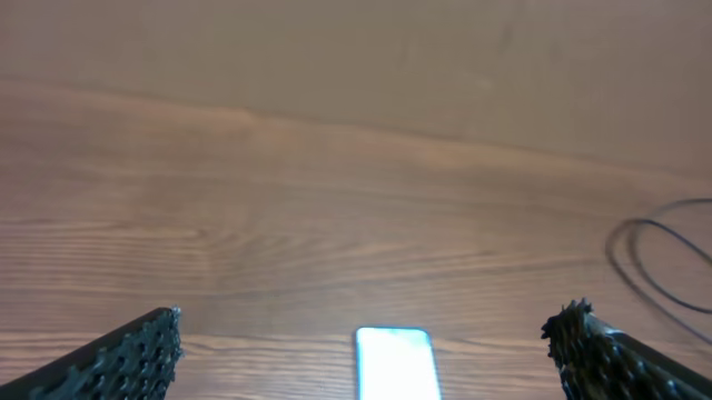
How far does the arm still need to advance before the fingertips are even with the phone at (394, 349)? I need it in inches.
7.4
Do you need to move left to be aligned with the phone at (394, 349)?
No
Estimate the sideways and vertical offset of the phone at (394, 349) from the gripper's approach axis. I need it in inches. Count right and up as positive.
(1.5, -8.6)
